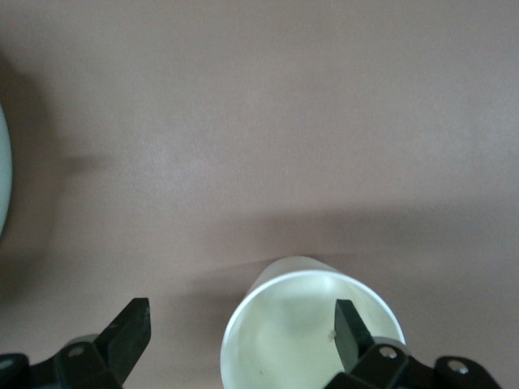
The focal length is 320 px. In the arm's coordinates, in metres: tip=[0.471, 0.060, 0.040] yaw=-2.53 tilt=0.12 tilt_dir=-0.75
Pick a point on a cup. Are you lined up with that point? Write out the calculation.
Cup: pixel (278, 344)
Going straight down, the gripper lands at: (242, 316)
Gap right in the picture ≈ 0.020 m
Gap up in the picture ≈ -0.031 m
Picture right, in the arm's axes = (cos(yaw), sin(yaw)) = (cos(-2.53), sin(-2.53)) = (-0.819, -0.574)
Picture up, in the arm's axes = (-sin(yaw), cos(yaw)) = (0.574, -0.819)
Move = gap right * picture right + gap up * picture up = 0.020 * (-0.819, -0.574) + (-0.031) * (0.574, -0.819) = (-0.034, 0.014) m
New position = tip + move = (0.471, 0.060) + (-0.034, 0.014) = (0.437, 0.074) m
Length of the move = sqrt((-0.034)^2 + 0.014^2) = 0.037 m
Lined up (within 0.02 m)? 0.037 >= 0.02, so no
